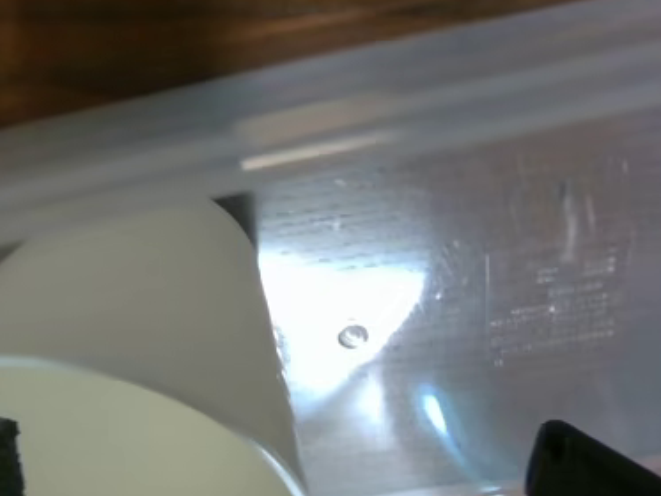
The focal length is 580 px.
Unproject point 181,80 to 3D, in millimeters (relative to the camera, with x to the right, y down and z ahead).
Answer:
(-36, -40, 134)

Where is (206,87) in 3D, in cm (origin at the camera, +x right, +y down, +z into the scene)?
(-3.0, -3.9, 13.6)

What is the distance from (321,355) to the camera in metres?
0.18

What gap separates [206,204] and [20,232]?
0.05 metres

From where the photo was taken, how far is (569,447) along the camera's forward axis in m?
0.09

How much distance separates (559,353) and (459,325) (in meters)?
0.04

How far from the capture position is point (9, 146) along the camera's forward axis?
13.7 cm

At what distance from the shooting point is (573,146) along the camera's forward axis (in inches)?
6.09

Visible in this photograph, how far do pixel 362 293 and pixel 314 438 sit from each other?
0.189ft

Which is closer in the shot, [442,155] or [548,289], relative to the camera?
[442,155]

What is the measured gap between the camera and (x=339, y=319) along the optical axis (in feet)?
0.56

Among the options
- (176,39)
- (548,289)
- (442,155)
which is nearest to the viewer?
(176,39)

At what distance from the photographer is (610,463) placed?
8.1cm

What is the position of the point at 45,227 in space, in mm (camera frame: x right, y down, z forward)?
(-77, -6, 148)

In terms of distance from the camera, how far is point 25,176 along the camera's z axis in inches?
5.54

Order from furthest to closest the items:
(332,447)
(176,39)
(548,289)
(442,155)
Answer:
(332,447)
(548,289)
(442,155)
(176,39)

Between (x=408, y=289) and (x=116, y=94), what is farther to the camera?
(x=408, y=289)

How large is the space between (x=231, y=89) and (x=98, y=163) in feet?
0.13

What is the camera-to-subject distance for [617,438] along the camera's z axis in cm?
20.8

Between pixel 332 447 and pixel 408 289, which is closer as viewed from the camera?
pixel 408 289

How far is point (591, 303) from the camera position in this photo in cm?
17.9

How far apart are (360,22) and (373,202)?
45 mm
